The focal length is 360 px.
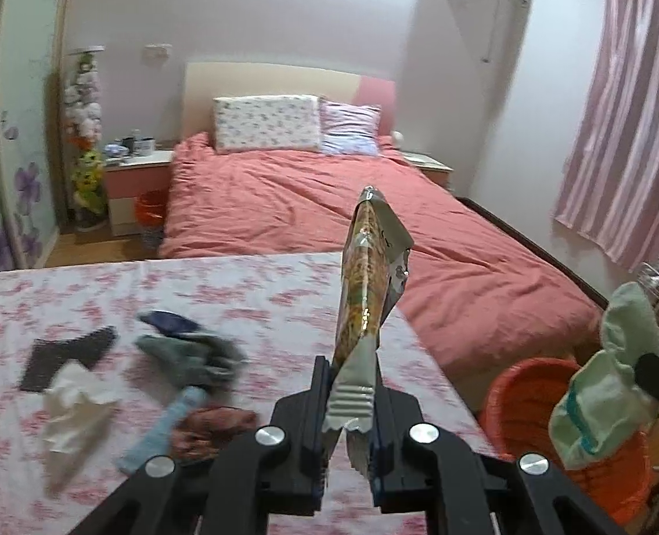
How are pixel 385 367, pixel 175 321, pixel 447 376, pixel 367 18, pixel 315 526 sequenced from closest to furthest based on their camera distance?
pixel 315 526
pixel 175 321
pixel 385 367
pixel 447 376
pixel 367 18

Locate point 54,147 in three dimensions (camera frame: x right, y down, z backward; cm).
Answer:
(-176.2, -78.2, -167.4)

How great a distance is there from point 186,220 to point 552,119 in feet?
9.102

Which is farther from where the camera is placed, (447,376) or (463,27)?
(463,27)

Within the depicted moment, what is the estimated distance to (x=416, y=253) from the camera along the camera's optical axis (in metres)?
1.242

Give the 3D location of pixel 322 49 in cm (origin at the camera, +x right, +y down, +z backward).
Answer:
(-6.5, -151.3, -213.8)

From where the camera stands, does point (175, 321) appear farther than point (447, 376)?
No

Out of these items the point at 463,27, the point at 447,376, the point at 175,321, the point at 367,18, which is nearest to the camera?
the point at 175,321

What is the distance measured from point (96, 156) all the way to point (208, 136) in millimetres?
747

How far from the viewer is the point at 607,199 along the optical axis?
6.385ft

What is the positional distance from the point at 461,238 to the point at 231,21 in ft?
6.315

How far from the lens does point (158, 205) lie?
1783mm

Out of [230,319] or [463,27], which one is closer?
[230,319]

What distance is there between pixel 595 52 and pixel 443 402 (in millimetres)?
3006

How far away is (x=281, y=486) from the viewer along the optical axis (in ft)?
0.212

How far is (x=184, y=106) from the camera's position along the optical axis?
1.946m

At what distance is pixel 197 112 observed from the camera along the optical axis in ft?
6.529

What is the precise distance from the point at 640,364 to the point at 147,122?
2.502 m

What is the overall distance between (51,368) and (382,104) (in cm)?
258.4

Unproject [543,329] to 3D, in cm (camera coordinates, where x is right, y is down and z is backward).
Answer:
(66.5, 19.0, -95.8)

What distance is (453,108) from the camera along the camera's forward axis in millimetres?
2730

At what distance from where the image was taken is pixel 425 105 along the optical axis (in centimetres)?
263.2

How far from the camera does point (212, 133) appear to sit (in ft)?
6.676
